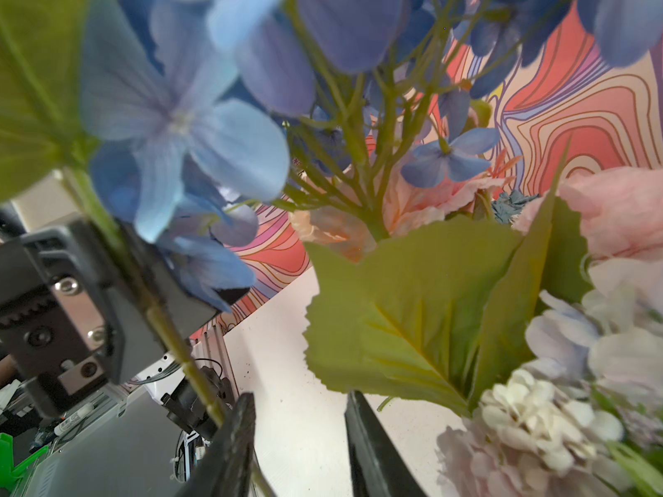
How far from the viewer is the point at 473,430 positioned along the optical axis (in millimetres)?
113

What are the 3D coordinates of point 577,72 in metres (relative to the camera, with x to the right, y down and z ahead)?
(0.397, -0.269, 0.504)

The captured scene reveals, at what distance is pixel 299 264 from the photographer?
855mm

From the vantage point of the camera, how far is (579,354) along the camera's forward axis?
10.9cm

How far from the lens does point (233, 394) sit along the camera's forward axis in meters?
0.57

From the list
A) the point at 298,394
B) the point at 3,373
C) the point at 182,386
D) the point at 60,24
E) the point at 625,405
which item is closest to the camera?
the point at 60,24

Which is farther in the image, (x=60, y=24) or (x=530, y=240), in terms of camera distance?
(x=530, y=240)

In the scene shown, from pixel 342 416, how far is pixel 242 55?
0.50 m

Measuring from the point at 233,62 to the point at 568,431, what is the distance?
0.449 ft

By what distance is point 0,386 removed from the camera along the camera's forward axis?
0.94 m

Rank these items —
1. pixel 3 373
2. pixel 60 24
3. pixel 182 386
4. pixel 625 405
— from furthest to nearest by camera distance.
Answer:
pixel 3 373
pixel 182 386
pixel 625 405
pixel 60 24

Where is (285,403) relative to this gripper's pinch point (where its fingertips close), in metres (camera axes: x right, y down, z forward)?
(-0.076, 0.221, 0.418)

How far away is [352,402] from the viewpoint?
9.0cm

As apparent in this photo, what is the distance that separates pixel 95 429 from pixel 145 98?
3.021 feet

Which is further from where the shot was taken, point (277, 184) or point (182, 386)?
point (182, 386)

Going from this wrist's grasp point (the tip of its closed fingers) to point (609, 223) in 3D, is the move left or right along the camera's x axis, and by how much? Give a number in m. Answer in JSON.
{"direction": "right", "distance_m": 0.136}

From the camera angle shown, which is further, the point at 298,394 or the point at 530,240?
the point at 298,394

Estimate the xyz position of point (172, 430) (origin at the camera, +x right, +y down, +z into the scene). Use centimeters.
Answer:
(-33.5, 36.0, 55.0)

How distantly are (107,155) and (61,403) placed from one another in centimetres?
11.2

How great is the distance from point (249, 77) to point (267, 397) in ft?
1.90

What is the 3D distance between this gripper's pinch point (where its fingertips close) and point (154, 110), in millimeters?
92

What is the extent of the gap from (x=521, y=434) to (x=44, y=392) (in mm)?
179

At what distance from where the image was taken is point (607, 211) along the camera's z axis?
142 mm

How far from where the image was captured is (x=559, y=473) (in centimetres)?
9.6

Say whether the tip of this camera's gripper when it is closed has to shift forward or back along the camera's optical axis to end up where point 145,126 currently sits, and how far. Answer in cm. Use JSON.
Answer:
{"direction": "back", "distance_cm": 3.4}

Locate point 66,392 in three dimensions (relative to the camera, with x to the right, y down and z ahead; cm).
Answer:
(-11.2, 5.7, 10.5)

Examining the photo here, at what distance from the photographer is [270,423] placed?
490mm
